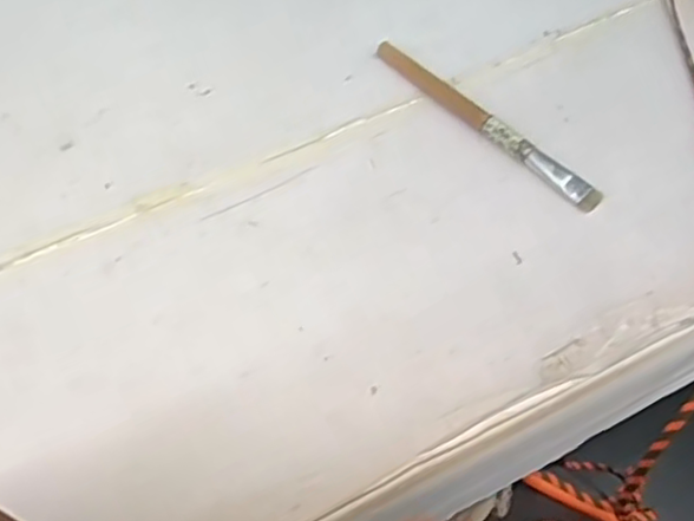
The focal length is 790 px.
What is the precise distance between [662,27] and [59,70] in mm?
297

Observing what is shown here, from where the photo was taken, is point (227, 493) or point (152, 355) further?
point (152, 355)

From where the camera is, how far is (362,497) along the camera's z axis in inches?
11.02

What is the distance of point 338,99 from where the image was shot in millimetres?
377

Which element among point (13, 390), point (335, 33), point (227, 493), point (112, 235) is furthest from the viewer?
point (335, 33)

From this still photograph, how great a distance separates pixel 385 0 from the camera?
40.7 centimetres

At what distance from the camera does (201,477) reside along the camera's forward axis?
28.7 centimetres

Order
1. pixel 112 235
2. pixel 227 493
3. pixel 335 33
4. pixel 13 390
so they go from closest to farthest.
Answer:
pixel 227 493, pixel 13 390, pixel 112 235, pixel 335 33

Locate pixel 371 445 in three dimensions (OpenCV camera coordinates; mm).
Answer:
(9, 68, 288)

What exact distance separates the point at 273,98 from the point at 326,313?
11.8 cm

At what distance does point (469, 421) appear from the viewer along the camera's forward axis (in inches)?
11.44

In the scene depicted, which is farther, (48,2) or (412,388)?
(48,2)

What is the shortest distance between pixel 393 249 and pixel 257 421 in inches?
3.59

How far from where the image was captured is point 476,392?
295mm

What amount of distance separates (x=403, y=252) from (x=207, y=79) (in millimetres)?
135

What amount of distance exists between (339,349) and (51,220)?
141mm

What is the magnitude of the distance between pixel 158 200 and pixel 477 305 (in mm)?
148

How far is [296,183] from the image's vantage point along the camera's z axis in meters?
0.35

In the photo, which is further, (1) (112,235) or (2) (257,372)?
(1) (112,235)

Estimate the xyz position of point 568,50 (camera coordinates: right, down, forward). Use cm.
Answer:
(10.9, -10.3, 38.5)

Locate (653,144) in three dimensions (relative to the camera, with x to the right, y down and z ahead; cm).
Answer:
(13.7, -5.2, 34.8)

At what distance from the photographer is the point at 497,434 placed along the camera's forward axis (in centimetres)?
29.1

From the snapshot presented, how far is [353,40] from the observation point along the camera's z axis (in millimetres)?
395
